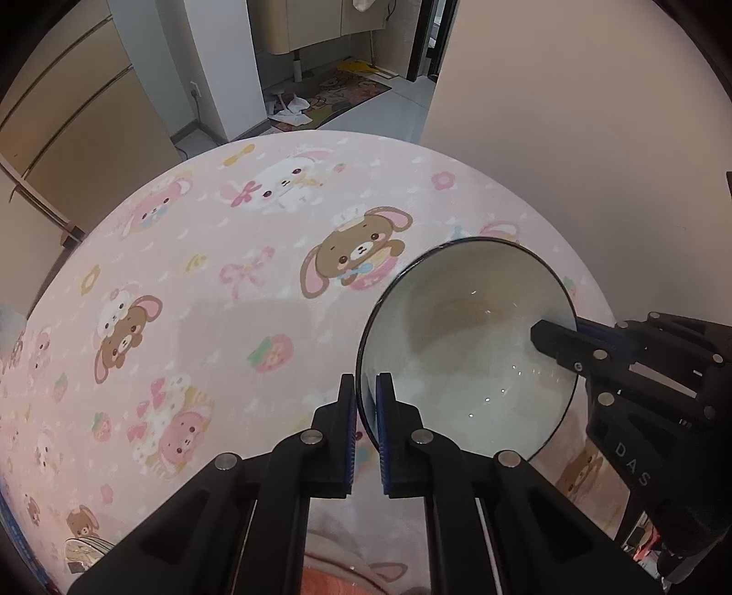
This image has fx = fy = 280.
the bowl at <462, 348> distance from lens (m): 0.159
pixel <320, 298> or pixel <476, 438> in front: pixel <476, 438>
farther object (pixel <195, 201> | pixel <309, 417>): pixel <195, 201>
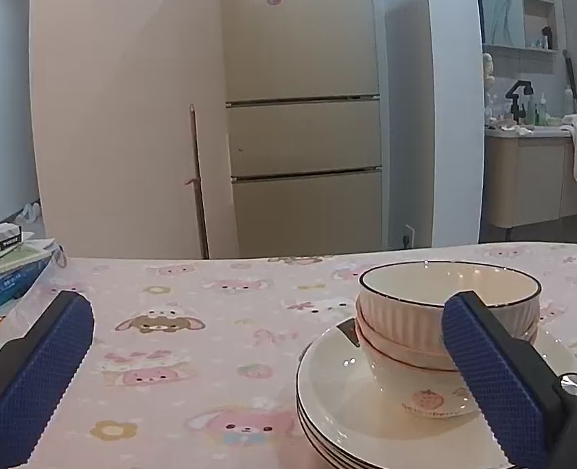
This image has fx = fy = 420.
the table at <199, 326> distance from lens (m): 0.443
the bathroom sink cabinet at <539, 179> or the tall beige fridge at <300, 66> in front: tall beige fridge
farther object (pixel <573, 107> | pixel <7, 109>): pixel <7, 109>
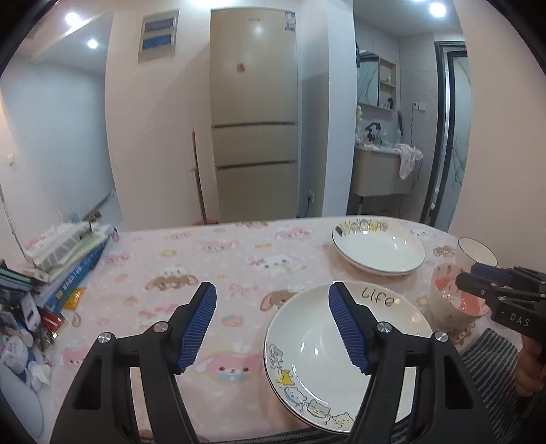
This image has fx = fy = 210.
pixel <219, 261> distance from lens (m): 0.379
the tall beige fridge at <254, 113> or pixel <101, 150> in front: tall beige fridge at <254, 113>
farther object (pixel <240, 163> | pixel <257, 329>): pixel <240, 163>
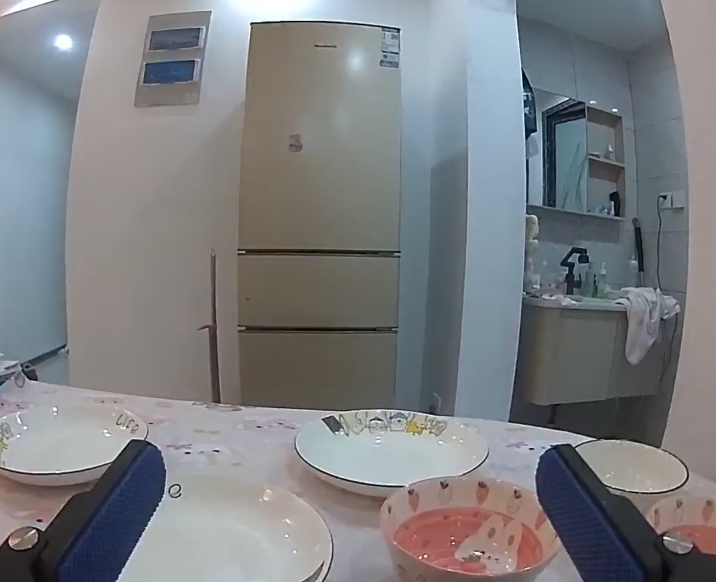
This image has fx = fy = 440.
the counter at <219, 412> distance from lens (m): 0.589
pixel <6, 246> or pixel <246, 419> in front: pixel <246, 419>
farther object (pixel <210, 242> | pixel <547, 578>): pixel <210, 242>
